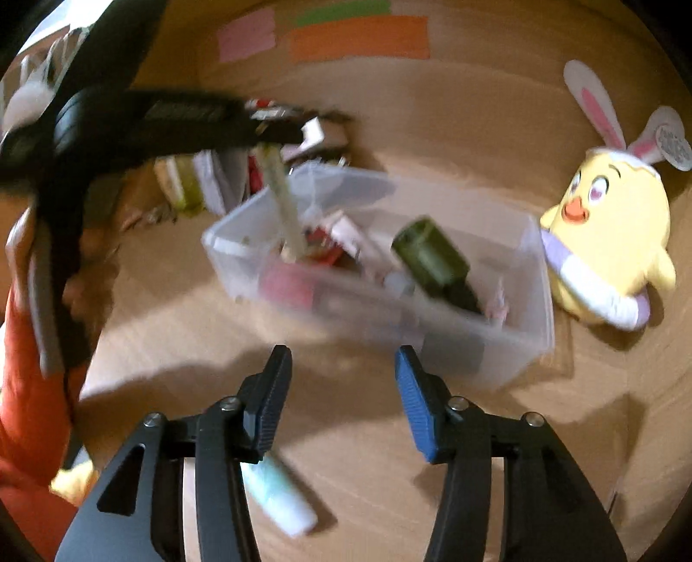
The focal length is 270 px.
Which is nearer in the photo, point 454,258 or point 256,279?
point 454,258

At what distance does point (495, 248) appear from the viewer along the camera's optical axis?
24.6 centimetres

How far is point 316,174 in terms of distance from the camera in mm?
292

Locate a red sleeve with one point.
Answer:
(26, 389)

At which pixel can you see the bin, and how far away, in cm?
(536, 303), 14.6 cm

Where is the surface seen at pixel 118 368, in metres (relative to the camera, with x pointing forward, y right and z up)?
(0.191, -0.226, -0.082)

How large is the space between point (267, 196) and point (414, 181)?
0.482 feet

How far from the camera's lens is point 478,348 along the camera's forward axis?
136mm

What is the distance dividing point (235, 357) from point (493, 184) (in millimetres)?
360

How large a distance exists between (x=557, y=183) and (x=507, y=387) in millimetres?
263

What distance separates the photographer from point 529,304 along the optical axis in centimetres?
16.1

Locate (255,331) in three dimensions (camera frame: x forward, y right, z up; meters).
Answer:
(0.223, -0.075, -0.039)

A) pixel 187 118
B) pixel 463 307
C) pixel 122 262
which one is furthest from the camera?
pixel 122 262

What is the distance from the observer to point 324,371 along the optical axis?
19.4 cm

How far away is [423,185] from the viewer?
0.242m

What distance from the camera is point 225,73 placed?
14.09 inches

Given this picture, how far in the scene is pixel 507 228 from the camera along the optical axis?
0.742ft

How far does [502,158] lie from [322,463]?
370mm

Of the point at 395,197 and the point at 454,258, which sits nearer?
the point at 454,258

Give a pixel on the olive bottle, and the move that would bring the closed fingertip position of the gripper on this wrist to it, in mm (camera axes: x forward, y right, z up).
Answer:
(433, 260), offset (54, 64, 56)
